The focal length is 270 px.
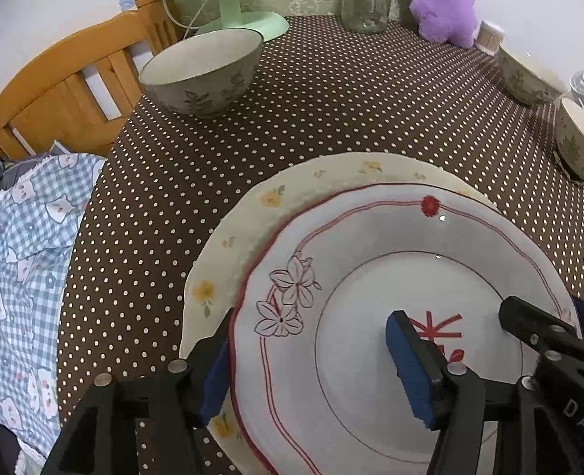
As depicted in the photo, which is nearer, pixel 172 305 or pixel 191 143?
pixel 172 305

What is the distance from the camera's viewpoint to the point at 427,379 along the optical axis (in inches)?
2.61

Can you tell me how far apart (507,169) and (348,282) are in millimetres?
221

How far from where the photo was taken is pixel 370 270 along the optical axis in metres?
0.139

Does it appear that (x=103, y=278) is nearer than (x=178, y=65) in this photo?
Yes

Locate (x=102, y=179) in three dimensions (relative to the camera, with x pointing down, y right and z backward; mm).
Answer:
(-61, -202, -231)

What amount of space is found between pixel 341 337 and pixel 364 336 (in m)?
0.011

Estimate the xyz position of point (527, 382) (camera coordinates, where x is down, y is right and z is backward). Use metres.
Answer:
(0.047, 0.074, -0.052)

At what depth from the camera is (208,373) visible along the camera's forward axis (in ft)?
0.245

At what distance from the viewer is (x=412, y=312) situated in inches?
5.05

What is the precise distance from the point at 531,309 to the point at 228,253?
161 millimetres

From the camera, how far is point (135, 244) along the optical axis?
19.2 centimetres

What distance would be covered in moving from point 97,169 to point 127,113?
16.5 cm

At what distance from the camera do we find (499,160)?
0.688 ft

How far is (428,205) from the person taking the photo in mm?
143

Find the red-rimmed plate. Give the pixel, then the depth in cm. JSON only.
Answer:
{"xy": [400, 288], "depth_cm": 13.6}

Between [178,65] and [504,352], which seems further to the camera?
[178,65]

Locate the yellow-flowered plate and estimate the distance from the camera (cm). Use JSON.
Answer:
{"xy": [312, 182], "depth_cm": 15.3}

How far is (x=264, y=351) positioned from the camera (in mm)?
98
